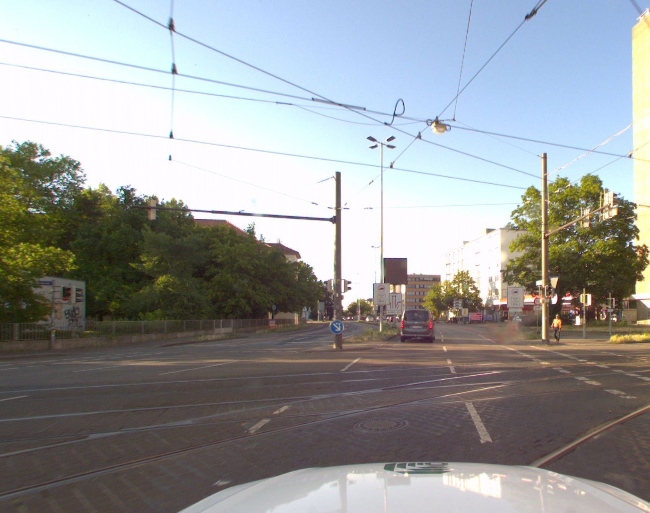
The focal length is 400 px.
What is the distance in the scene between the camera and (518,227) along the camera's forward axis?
38.2 meters

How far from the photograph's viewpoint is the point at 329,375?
1044cm

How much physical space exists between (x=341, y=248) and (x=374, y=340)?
700 centimetres

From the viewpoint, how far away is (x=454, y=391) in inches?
296

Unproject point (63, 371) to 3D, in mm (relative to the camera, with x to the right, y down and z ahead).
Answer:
(-7661, 3552, 13563)

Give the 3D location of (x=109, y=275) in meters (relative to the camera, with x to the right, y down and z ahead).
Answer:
(-21.04, 2.27, 46.08)

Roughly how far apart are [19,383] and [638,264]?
39350mm

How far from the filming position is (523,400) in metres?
6.33

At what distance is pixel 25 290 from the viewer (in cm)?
2185

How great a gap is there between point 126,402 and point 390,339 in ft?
58.6

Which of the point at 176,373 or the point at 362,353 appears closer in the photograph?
the point at 176,373

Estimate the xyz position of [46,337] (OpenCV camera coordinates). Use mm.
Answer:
(-13573, 4266, 23079)

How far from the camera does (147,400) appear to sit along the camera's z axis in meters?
8.05

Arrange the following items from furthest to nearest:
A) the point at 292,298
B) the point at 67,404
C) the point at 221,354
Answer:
1. the point at 292,298
2. the point at 221,354
3. the point at 67,404

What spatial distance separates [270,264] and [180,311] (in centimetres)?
1785

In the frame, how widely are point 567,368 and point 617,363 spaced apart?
2.40m

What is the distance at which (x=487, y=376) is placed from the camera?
923 cm

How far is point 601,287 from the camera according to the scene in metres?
29.9

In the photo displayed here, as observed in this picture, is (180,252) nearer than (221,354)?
No

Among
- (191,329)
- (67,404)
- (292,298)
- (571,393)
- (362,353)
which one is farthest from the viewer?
(292,298)

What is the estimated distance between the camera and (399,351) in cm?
1690

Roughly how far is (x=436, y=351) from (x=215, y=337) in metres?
20.4

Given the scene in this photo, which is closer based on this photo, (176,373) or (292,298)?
(176,373)
